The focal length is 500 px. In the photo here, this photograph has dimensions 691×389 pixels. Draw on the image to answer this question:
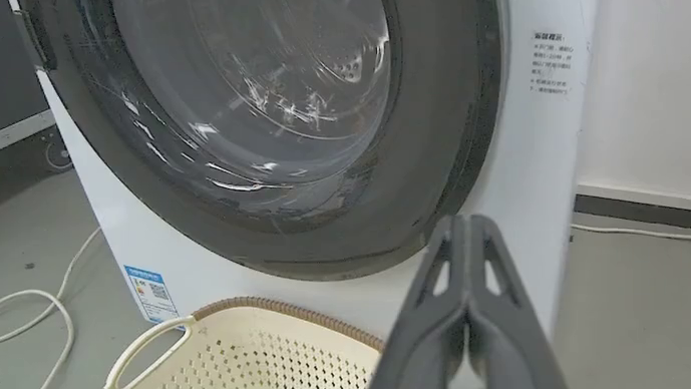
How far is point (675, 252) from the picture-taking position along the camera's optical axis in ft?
2.708

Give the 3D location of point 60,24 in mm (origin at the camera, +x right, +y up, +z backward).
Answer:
(-276, 168, -549)

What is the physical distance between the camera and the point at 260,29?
0.514 metres

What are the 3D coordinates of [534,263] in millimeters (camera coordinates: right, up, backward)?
(179, -66, -448)

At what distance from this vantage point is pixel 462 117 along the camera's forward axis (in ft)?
1.212

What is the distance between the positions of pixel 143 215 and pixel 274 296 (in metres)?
0.196

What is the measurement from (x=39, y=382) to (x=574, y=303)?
2.712 ft

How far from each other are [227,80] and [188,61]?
0.045 metres

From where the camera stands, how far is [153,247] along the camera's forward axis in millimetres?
722

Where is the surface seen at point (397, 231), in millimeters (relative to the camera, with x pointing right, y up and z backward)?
(48, -34, -459)

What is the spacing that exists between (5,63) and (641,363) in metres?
1.408

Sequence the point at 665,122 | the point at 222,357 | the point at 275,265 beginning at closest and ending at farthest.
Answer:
the point at 275,265 < the point at 222,357 < the point at 665,122

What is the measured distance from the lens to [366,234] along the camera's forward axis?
1.574ft

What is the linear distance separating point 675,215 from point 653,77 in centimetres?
28.5

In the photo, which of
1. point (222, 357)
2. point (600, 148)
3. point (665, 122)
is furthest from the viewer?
point (600, 148)

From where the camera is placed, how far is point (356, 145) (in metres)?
0.502

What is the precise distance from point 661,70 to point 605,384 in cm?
54.4

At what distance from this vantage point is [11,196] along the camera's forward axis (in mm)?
1374

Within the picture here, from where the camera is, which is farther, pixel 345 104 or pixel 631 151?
pixel 631 151

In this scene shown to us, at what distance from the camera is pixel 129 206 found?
69.6 centimetres

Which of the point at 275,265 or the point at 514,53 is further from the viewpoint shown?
the point at 275,265

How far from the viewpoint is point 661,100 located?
2.602 feet

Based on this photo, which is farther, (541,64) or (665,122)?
(665,122)
